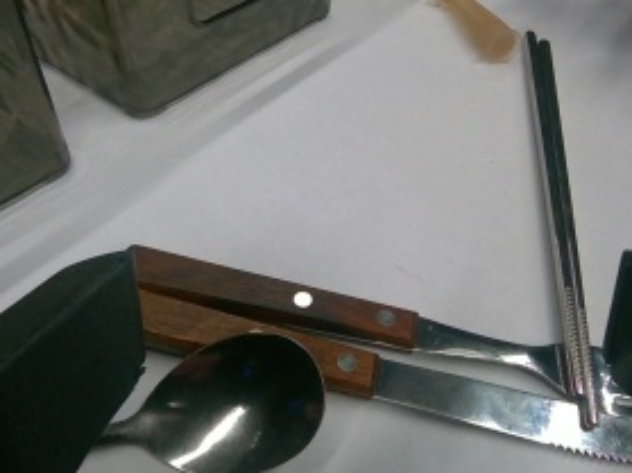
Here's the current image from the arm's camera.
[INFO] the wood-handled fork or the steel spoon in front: The steel spoon.
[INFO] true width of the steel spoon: 4.5 cm.
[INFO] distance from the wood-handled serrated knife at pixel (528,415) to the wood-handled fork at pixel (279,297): 8.3 cm.
